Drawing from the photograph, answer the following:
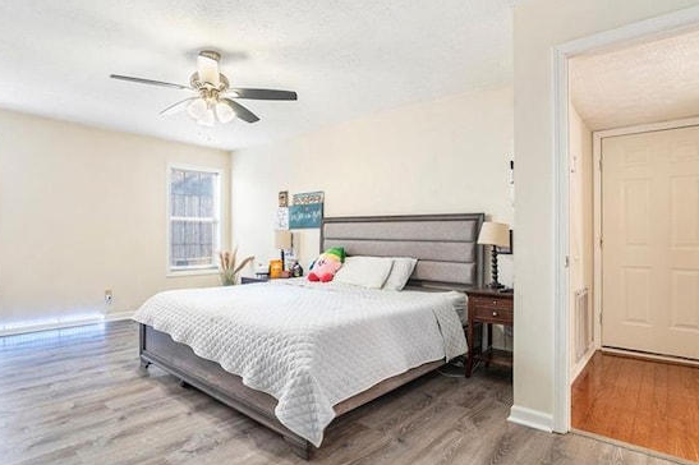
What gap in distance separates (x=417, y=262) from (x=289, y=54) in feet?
7.20

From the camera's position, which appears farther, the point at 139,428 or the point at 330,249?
the point at 330,249

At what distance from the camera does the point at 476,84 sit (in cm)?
365

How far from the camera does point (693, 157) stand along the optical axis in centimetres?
359

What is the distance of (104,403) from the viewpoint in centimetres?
265

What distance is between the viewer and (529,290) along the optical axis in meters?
2.36

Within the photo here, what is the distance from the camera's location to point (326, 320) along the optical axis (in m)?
2.36

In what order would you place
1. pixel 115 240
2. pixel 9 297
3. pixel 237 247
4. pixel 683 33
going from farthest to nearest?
1. pixel 237 247
2. pixel 115 240
3. pixel 9 297
4. pixel 683 33

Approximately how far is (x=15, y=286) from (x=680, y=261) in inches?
270

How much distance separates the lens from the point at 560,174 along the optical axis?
7.42 ft

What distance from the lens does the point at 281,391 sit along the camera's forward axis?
205cm

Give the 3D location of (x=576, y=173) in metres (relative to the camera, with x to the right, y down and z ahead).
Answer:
(1.98, -0.52, 3.48)

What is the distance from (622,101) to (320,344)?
10.4ft

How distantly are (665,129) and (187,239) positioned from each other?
606 centimetres

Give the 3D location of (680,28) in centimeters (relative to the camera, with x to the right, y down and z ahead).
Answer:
(158, -97, 192)

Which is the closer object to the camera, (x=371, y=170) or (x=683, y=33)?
(x=683, y=33)

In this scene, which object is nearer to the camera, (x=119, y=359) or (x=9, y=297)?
(x=119, y=359)

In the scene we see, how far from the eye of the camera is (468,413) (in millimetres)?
2523

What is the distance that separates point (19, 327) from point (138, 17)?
3.91 metres

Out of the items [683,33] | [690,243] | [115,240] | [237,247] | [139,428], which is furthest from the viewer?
[237,247]

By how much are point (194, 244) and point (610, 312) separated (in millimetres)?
5577

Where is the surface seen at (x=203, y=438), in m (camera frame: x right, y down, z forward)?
(-0.81, 1.16, 2.21)

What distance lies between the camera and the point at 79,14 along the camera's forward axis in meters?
2.54
